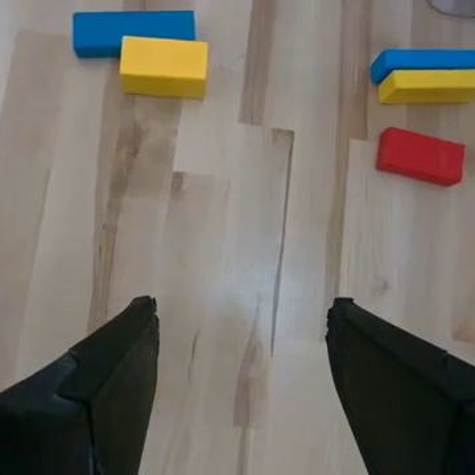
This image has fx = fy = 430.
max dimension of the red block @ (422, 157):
6 cm.
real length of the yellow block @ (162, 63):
6 cm.
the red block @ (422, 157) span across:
3 cm.
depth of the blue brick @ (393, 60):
31 cm.
